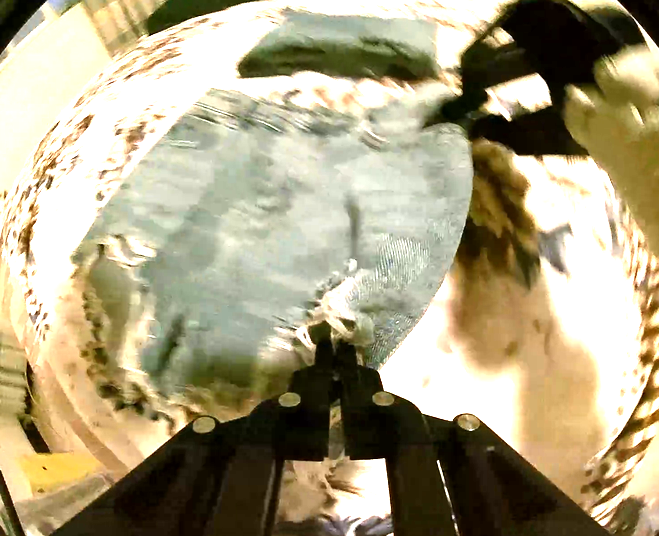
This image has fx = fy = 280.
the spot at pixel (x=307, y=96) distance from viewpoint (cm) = 28.8
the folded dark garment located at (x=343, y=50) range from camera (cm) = 26.3
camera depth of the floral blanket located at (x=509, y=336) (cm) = 17.5
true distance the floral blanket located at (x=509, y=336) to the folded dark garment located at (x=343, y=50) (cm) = 35.6
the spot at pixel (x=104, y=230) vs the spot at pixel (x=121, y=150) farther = spot at pixel (x=121, y=150)
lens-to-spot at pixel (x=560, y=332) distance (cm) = 16.6
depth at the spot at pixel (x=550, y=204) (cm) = 20.3
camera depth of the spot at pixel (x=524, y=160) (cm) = 22.5
